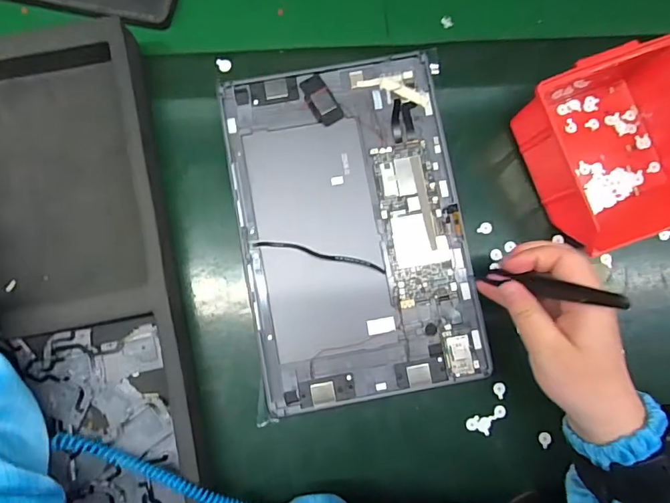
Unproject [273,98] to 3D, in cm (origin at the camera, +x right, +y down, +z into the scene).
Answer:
(-4.8, -11.9, 36.6)

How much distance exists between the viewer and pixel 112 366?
13.84 inches

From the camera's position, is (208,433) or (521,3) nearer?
(208,433)

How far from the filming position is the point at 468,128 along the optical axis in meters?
0.393

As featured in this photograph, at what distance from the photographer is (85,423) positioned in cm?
34.8

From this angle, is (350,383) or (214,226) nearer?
(350,383)

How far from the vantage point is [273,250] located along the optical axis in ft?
1.172

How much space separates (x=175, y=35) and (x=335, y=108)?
0.528 ft

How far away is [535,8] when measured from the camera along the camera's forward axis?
41.5cm

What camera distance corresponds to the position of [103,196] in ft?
1.179

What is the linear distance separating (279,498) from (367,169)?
25.8 centimetres

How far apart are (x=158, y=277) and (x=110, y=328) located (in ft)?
0.201

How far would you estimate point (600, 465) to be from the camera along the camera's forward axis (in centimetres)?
29.2

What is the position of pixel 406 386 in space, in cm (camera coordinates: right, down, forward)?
(5.3, 10.0, 34.8)

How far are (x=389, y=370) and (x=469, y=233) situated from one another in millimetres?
132

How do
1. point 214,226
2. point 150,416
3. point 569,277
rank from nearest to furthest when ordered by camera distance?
point 569,277
point 150,416
point 214,226

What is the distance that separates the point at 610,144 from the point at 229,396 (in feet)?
1.232

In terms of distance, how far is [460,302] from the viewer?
35.6 cm

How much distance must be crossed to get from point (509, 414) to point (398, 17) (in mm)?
344

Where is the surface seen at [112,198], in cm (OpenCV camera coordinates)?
(-16.9, -4.0, 35.8)

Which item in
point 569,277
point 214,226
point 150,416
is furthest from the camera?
point 214,226

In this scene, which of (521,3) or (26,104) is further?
(521,3)

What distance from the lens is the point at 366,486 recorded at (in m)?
0.359
